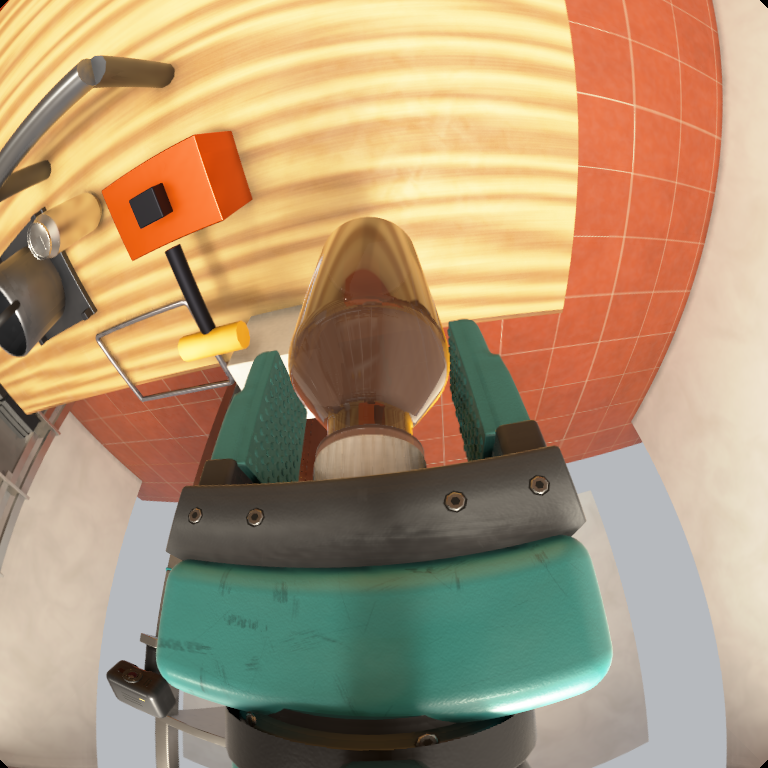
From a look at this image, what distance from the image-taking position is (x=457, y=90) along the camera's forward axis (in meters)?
0.258

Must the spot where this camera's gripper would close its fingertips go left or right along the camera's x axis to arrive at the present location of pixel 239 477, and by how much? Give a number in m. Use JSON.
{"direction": "left", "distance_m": 0.035}

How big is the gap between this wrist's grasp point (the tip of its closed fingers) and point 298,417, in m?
0.036

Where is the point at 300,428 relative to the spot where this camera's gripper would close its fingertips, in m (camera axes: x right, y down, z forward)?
(-0.029, 0.024, 0.001)

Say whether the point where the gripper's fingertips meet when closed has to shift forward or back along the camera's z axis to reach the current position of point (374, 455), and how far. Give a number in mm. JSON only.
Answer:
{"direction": "back", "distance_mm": 51}

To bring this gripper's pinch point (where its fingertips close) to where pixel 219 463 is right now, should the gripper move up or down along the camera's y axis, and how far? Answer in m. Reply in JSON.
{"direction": "down", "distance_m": 0.028}

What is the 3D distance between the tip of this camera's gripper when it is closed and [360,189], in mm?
320

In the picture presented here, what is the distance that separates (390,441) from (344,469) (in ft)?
0.048

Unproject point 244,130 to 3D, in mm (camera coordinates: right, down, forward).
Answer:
(-167, -303, 278)

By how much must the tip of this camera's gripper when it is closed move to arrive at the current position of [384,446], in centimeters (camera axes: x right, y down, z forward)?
(0.6, 2.1, -4.8)

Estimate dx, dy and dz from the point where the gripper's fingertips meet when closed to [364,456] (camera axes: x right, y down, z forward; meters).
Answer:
(0.001, 0.023, -0.051)

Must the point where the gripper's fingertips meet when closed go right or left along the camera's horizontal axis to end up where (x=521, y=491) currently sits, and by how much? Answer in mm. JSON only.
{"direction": "right", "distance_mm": 34}

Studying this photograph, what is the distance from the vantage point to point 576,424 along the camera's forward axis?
1.971 meters

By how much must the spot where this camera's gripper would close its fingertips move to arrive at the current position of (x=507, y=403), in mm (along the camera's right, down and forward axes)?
(39, 10, -48)

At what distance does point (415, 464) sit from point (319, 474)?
0.026m

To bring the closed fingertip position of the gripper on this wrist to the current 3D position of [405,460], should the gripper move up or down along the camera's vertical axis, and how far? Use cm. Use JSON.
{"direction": "down", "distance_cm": 2.5}

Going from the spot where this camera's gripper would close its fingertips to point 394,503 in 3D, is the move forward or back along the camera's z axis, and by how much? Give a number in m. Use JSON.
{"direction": "back", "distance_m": 0.069}

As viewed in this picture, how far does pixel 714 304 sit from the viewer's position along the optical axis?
3.391ft

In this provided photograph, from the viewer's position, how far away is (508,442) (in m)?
0.073
